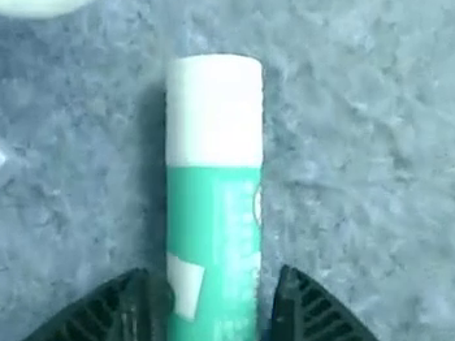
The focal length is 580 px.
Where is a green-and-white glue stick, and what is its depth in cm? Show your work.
Position in the image: (212, 250)
Opposite edges: (167, 265), (261, 266)
Span in the image = sqrt((261 - 167)^2 + (266 - 265)^2) = 94 px
Real span ≈ 1.9 cm
Distance = focal length * real span / span in the image = 580 * 1.9 / 94 = 11.7 cm
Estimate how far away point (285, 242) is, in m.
0.132
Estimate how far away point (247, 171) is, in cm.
11.7
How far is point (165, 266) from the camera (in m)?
0.130
